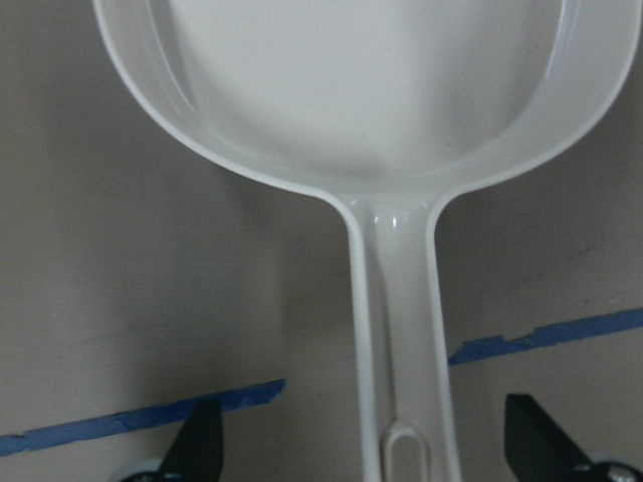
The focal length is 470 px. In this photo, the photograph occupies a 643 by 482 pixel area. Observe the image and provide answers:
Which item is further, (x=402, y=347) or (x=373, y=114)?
(x=373, y=114)

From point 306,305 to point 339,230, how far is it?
0.130 ft

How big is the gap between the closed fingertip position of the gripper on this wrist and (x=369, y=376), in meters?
0.017

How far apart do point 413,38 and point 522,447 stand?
18.0 centimetres

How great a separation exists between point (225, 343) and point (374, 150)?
11.8cm

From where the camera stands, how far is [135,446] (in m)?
0.225

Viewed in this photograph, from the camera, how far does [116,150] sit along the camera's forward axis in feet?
0.724

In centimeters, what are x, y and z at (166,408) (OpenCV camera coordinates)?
(-7.6, 8.0, 22.4)

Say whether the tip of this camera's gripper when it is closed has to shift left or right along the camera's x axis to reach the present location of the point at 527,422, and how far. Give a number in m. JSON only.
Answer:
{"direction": "right", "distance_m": 0.044}

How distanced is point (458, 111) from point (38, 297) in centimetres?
22.0

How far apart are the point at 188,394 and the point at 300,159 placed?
0.125 m

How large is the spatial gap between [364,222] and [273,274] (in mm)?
66

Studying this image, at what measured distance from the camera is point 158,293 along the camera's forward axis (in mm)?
223

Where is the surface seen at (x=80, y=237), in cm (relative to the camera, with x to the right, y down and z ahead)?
(-11.6, -0.3, 22.1)

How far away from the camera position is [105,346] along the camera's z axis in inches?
8.79

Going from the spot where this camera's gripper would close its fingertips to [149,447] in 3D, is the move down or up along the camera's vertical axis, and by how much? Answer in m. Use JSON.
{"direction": "down", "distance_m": 0.042}

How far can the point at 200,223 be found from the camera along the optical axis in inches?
8.76

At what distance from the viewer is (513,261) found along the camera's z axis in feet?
0.750

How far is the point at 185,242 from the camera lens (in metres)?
0.222

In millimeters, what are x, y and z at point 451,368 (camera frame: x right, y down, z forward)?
(63, 62, 229)

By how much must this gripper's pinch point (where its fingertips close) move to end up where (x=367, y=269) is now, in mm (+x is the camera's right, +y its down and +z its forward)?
(4, -47, 13)

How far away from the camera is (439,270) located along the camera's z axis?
22.7 cm

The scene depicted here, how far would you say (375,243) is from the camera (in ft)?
0.577

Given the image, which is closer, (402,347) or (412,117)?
(402,347)

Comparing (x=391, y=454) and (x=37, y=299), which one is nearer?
(x=391, y=454)
